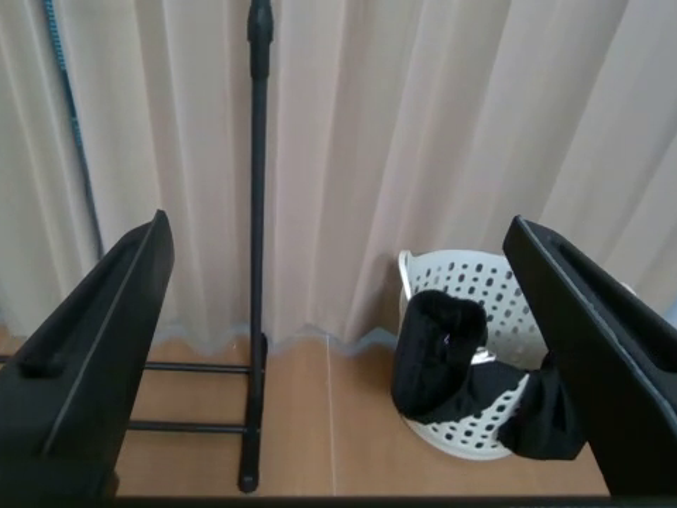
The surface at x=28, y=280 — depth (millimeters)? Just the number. 1048
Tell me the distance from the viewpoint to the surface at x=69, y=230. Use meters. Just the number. 0.953
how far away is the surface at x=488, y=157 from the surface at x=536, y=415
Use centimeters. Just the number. 50.1
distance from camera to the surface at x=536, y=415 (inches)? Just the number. 32.3
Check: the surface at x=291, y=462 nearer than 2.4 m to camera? Yes.
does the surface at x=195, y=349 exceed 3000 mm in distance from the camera No.
